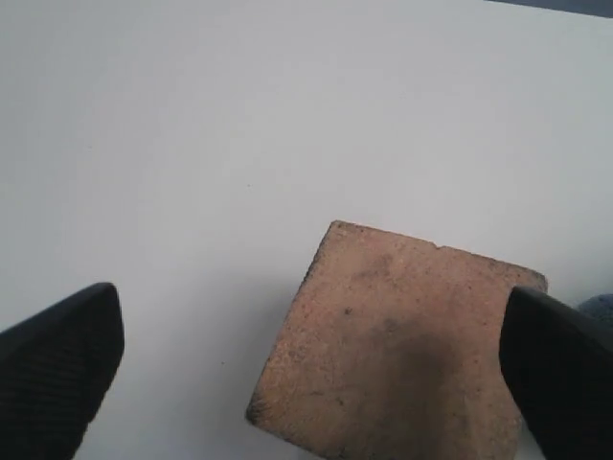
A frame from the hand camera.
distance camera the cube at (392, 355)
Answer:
about 14.1 centimeters
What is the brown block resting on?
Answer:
A pale, flat surface
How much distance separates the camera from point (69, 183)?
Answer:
about 32.0 centimeters
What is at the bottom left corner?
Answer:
It is a dark, rounded gripper finger.
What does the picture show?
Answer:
A worn, reddish-brown square block sits on a plain pale surface, with dark gripper fingers at the lower left and right edges.
